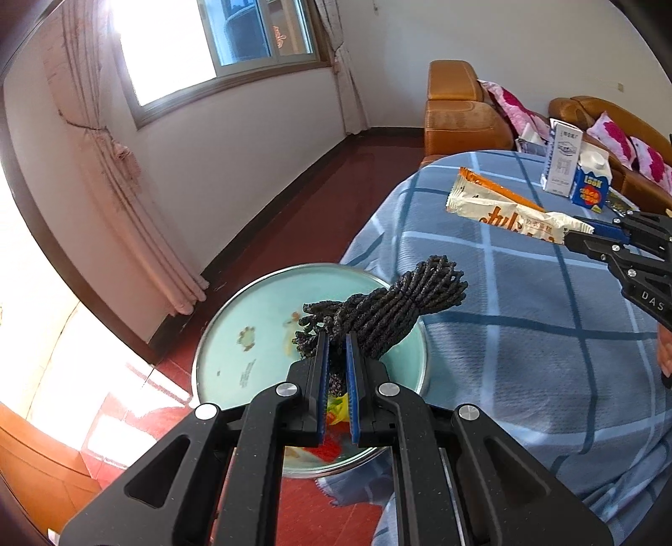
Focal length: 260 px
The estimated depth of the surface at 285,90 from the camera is 1.39 metres.
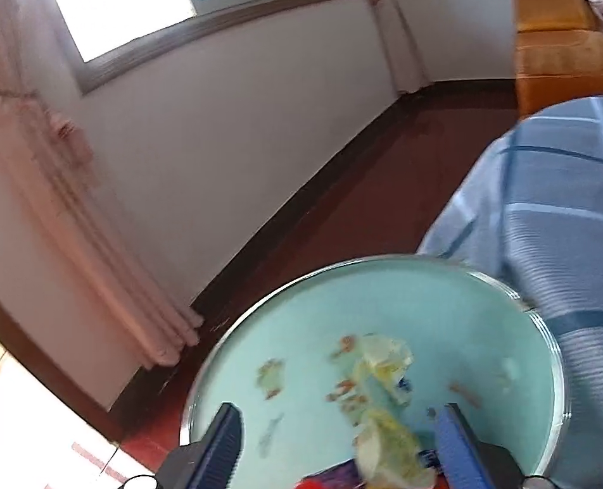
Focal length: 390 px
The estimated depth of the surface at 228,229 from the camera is 1.39 metres.
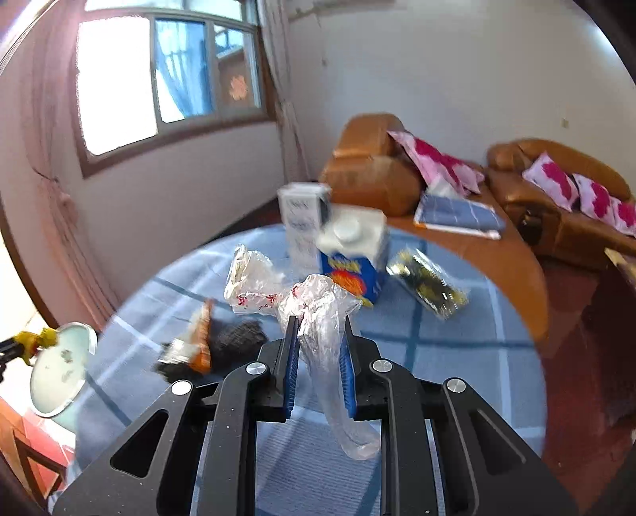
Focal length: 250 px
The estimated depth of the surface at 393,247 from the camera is 0.39 metres.
